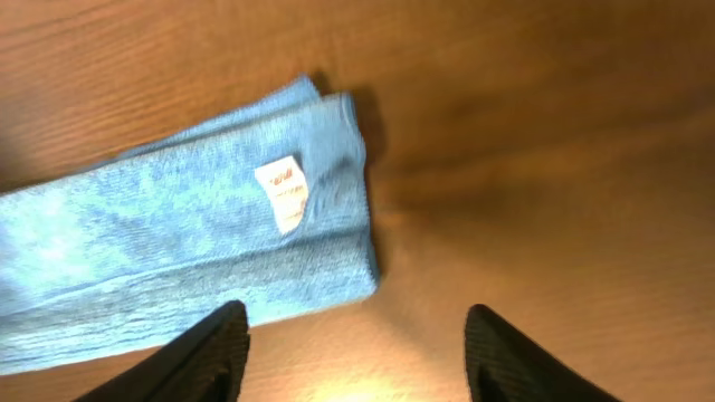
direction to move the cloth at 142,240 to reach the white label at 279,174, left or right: right
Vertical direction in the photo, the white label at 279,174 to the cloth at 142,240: down.
